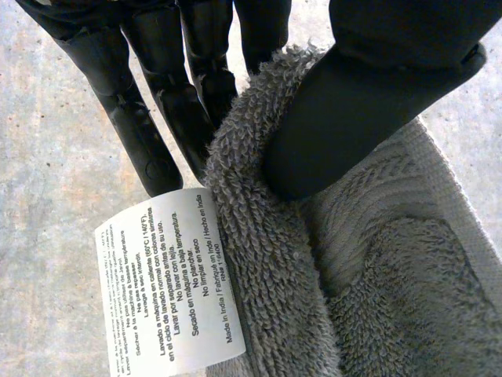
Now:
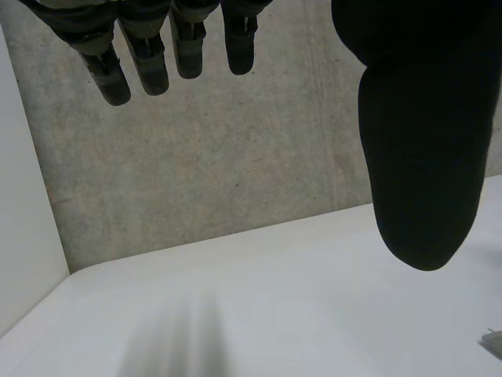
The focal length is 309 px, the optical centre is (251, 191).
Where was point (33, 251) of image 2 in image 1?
out of view
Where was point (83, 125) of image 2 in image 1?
[25, 274]
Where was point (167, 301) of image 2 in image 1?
out of view
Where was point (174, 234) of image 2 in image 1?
out of view
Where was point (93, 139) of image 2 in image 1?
[33, 290]
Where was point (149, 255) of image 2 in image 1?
out of view
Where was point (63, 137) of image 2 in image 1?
out of view
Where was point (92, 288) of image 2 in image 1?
out of view
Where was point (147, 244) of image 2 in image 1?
out of view
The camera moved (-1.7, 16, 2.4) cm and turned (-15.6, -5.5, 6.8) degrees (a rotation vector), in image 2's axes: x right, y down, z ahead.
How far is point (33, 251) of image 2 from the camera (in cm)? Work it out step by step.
Match in image 1: out of view, so can't triangulate
Depth by eye ≈ 50.2 cm
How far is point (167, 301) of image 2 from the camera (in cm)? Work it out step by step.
Match in image 1: out of view, so can't triangulate
Depth by eye ≈ 41.5 cm
